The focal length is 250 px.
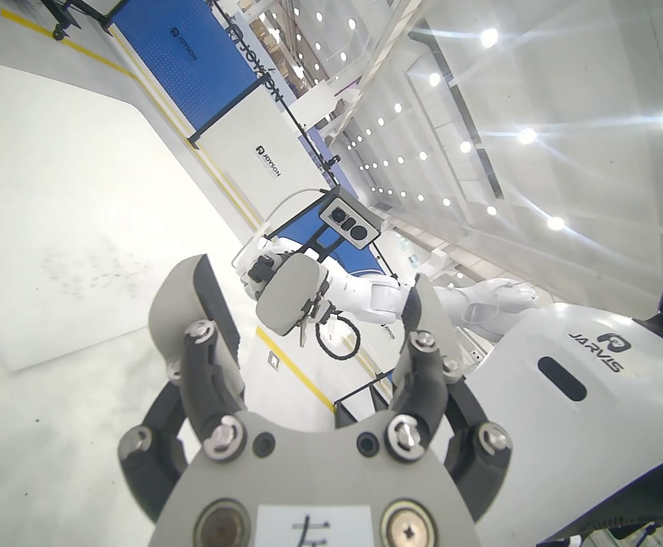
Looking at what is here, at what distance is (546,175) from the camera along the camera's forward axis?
143.17 inches

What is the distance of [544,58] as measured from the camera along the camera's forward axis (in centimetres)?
271.8

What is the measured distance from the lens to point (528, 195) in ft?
13.408

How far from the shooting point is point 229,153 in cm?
288.9

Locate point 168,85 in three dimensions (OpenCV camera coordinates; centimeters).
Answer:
(-167.7, -205.1, 255.2)

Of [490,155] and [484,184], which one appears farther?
[484,184]

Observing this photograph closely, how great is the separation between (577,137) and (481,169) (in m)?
1.563

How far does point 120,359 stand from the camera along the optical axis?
263 mm

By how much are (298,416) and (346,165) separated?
6291mm

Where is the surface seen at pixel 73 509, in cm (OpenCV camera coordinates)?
(-19.2, 18.2, 16.2)

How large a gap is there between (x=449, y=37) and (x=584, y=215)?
3.398 meters

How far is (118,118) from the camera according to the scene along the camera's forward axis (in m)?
0.490

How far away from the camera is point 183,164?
238.7 centimetres

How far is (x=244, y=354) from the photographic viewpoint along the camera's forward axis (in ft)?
1.573

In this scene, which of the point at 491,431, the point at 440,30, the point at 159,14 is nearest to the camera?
the point at 491,431

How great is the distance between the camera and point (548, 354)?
340 mm

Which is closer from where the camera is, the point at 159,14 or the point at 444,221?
the point at 159,14

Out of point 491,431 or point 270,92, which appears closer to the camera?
point 491,431

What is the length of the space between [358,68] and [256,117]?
11.036 feet

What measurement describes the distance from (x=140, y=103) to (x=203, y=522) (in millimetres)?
3188

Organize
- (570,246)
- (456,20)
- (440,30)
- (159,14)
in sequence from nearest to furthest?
(159,14) → (456,20) → (440,30) → (570,246)

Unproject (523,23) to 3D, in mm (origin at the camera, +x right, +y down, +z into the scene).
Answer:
(2456, -3063, 2621)

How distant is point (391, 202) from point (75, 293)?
7.558 metres
